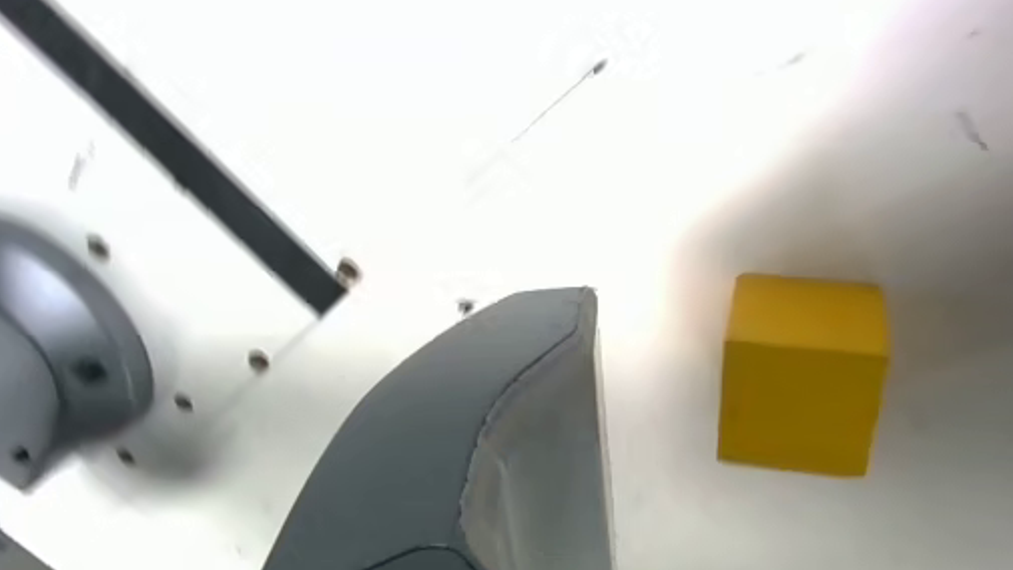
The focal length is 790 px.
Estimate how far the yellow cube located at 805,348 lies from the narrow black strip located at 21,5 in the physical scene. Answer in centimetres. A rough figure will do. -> 26 cm
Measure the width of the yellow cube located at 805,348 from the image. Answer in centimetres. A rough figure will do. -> 4 cm
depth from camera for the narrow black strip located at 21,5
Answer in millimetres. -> 240 mm
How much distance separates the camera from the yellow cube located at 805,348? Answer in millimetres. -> 193 mm
